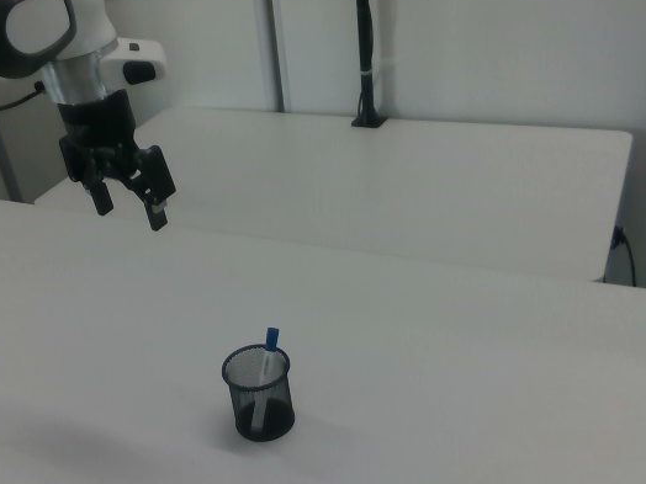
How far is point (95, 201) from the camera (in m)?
0.911
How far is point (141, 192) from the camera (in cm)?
84.2
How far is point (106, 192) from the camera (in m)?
0.921
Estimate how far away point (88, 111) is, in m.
0.783
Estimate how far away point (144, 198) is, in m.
0.845
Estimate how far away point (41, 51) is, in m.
0.678
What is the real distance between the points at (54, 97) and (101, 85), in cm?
5.3
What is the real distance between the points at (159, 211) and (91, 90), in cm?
15.9
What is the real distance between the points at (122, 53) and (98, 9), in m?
0.048
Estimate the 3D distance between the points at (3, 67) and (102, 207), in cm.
27.6
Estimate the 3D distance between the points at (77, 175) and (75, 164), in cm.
1.4
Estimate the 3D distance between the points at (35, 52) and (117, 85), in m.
0.115
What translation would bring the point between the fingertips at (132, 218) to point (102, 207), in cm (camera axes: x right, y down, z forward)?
-3.9, -1.5, 1.6
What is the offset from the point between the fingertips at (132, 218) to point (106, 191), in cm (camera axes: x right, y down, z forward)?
-3.4, -3.4, 1.4
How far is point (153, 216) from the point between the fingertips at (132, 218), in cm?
5.4
